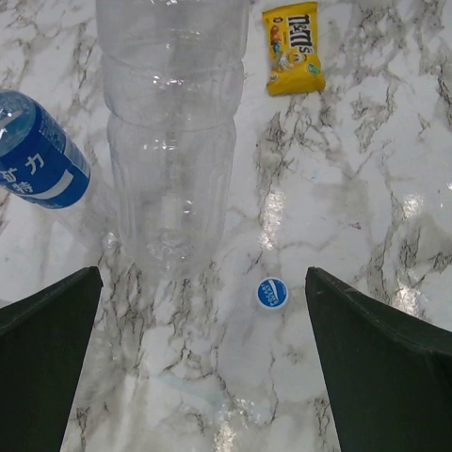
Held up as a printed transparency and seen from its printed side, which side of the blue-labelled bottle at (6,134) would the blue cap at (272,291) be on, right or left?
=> right
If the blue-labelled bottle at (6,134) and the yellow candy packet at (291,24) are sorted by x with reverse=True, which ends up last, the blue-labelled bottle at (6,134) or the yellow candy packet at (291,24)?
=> the blue-labelled bottle
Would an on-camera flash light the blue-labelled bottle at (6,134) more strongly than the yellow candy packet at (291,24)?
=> yes
